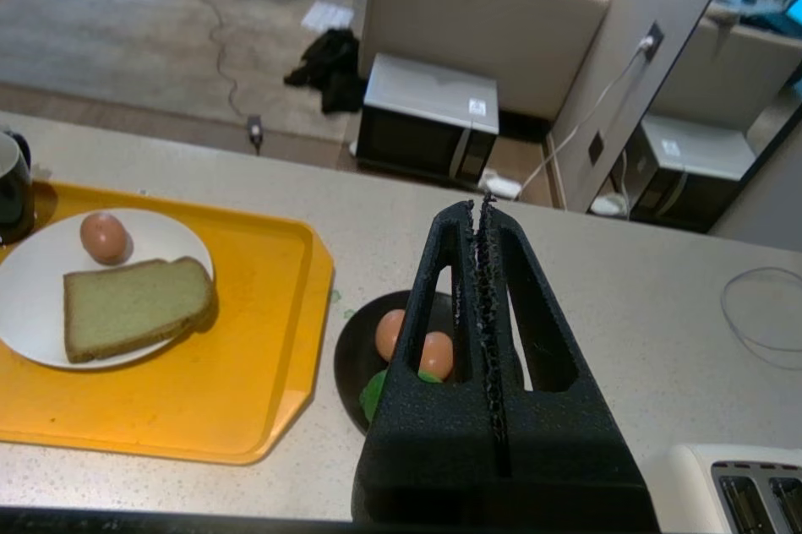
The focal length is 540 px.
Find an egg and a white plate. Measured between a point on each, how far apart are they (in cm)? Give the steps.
Egg: at (105, 241), depth: about 55.5 cm
White plate: at (49, 255), depth: about 55.9 cm
Difference in the image plane: about 6.3 cm
Depth difference = 55.9 - 55.5 = 0.4 cm
Straight-line distance = sqrt(difference in the image plane^2 + depth difference^2) = sqrt(6.3^2 + 0.4^2) = 6.3 cm
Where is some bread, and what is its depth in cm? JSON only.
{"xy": [132, 304], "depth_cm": 53.1}
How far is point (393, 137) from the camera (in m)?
1.949
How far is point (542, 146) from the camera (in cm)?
241.3
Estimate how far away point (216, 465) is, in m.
0.478
